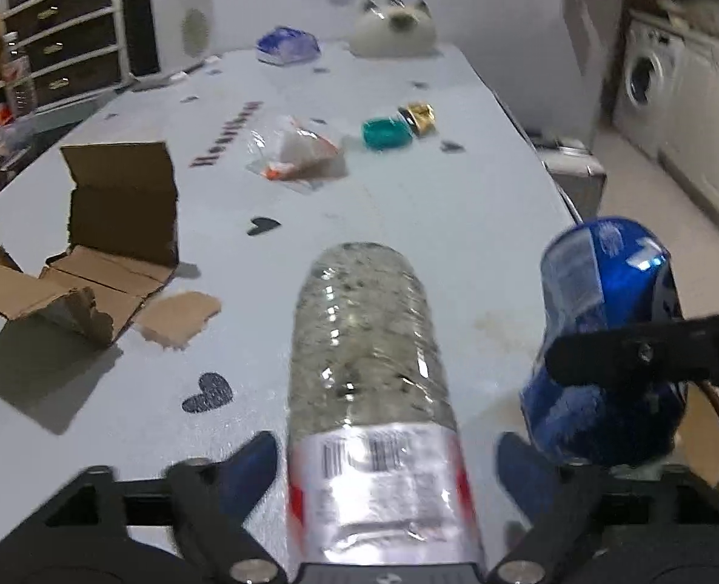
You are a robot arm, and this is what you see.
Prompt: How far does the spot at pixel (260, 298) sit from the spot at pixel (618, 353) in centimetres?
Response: 21

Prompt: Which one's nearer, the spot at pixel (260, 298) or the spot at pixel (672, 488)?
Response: spot at pixel (672, 488)

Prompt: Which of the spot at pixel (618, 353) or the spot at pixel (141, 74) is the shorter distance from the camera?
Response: spot at pixel (618, 353)

